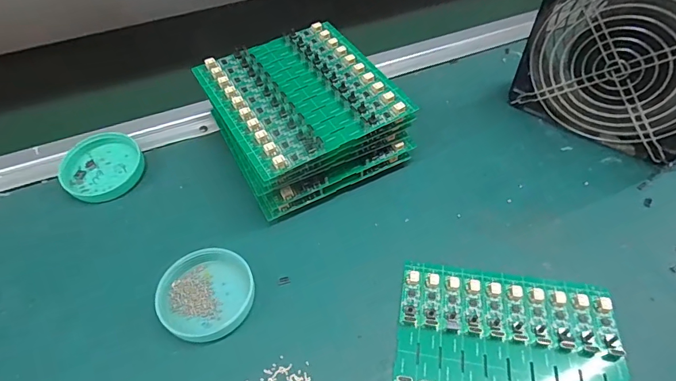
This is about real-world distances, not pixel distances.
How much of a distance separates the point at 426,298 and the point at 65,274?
270 millimetres

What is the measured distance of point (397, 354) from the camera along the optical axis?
0.270 m

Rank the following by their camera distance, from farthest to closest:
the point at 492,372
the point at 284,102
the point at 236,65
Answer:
the point at 236,65, the point at 284,102, the point at 492,372

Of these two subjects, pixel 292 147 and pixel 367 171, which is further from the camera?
pixel 367 171

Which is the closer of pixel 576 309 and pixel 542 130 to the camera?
pixel 576 309

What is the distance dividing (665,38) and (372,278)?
27.7 centimetres

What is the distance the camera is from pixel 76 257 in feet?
1.061

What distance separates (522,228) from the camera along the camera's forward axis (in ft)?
1.082

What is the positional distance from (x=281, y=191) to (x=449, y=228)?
0.138m

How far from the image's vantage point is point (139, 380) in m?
0.261

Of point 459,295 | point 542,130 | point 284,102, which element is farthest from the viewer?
point 542,130

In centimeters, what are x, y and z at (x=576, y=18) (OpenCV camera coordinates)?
(19.1, -13.7, 33.1)

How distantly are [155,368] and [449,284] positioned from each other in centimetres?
20.4

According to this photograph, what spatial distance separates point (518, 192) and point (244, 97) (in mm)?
242

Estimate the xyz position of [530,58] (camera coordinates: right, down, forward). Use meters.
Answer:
(0.175, -0.120, 0.378)

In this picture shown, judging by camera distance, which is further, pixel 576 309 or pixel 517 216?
pixel 517 216

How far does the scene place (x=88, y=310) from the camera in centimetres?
29.4

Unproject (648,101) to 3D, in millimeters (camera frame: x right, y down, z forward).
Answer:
(251, -72, 335)

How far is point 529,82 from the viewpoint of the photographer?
1.282 feet

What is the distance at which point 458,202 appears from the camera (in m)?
0.348

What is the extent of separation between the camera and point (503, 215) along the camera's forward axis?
13.32 inches

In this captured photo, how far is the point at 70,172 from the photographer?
361mm

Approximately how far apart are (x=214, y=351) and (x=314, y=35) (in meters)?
0.277
